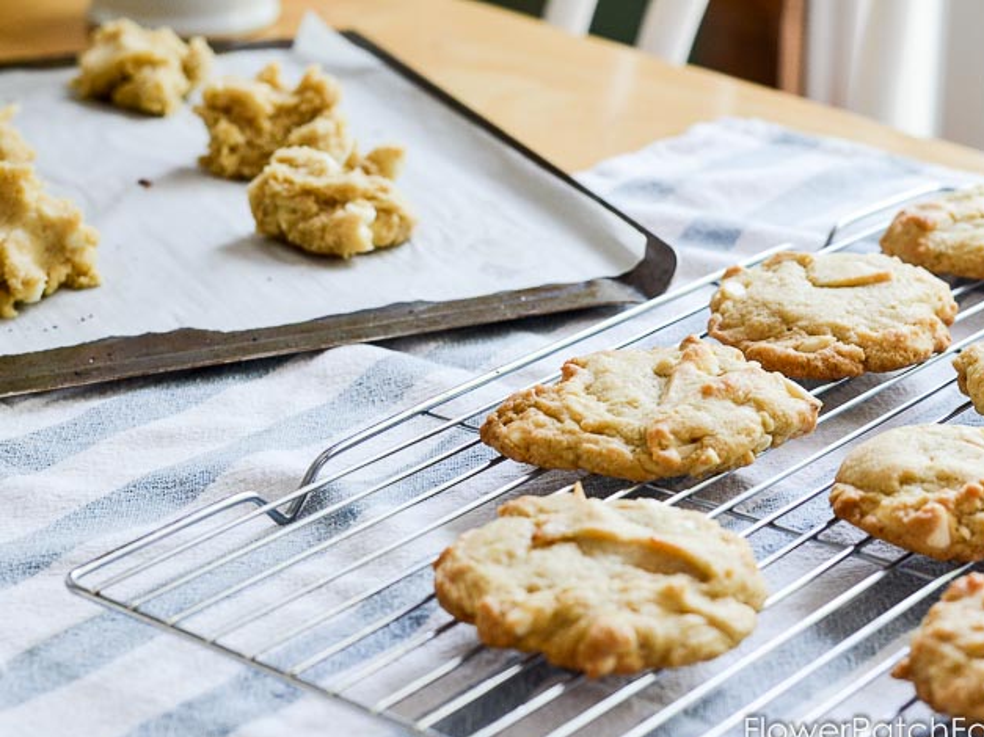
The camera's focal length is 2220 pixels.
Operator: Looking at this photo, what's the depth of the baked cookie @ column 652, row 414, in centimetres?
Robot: The estimated depth of the baked cookie @ column 652, row 414 from the camera is 54.9 centimetres.
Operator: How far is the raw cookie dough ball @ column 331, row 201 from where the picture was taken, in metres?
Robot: From the lens, the raw cookie dough ball @ column 331, row 201 is about 0.692 metres away.
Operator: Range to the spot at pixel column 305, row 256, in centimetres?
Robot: The distance between the lens and the spot at pixel column 305, row 256 is 69.1 centimetres.
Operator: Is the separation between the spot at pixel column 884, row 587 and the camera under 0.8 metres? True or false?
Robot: true
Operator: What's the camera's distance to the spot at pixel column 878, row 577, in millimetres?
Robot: In camera coordinates, the spot at pixel column 878, row 577 has a depth of 508 millimetres.
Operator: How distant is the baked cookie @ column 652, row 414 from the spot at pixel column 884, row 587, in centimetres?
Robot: A string stretched from the spot at pixel column 884, row 587 to the baked cookie @ column 652, row 414 would measure 7.3 centimetres.
